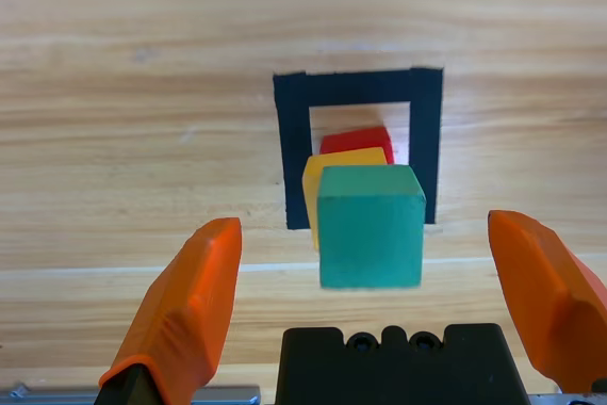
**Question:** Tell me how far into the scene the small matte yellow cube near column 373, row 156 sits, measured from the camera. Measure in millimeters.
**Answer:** 215 millimeters

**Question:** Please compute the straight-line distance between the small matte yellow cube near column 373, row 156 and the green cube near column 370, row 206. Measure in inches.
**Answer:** 2.6 inches

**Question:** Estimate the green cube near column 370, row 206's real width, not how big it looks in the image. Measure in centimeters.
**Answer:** 3.9 centimeters

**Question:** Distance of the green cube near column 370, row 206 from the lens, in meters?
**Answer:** 0.155 meters

